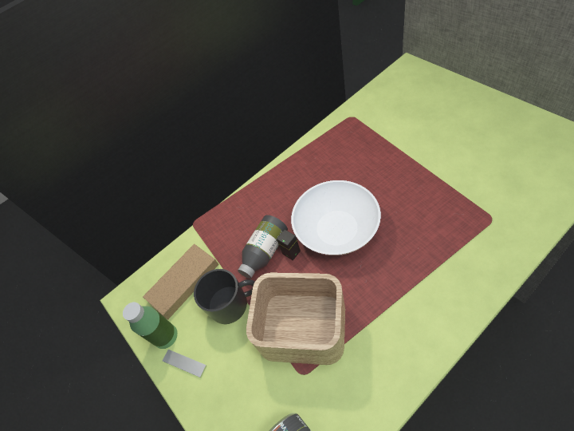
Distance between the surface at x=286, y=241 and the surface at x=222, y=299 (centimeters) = 16.5
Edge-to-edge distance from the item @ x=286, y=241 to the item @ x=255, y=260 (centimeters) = 0.7
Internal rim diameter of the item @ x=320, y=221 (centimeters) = 16.1
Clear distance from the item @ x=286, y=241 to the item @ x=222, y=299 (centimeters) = 8.5
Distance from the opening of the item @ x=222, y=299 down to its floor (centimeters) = 6.6
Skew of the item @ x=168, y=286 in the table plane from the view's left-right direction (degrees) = 50
